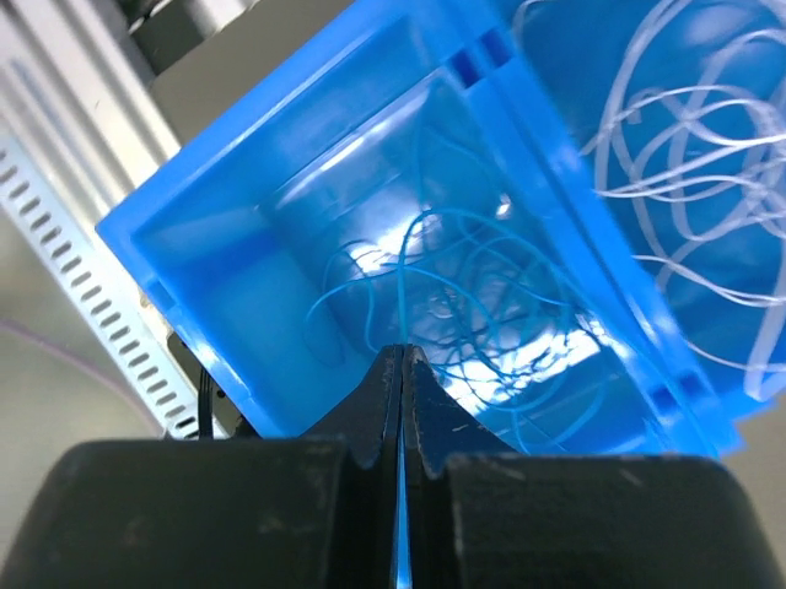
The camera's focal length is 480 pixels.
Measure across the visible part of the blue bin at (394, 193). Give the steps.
Physical span ≈ 16.0 cm
Edges: (230, 396), (594, 198)
Span in the image = √((594 − 230)² + (396 − 198)²) = 414 px
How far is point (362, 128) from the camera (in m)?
0.263
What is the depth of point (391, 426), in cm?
8.5
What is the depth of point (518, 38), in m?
0.241
